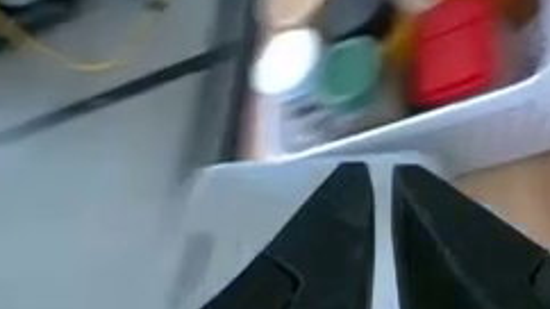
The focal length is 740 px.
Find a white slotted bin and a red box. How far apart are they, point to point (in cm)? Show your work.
White slotted bin: pixel (523, 121), depth ~ 40.1 cm
Red box: pixel (457, 67), depth ~ 40.2 cm
Difference across the image ~ 4.7 cm
Depth difference = 40.2 - 40.1 = 0.1 cm
Distance = sqrt(difference across the image**2 + depth difference**2) = sqrt(4.7**2 + 0.1**2) = 4.7 cm
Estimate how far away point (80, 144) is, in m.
2.520
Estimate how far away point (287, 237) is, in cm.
8.0
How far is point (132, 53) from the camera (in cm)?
261.6
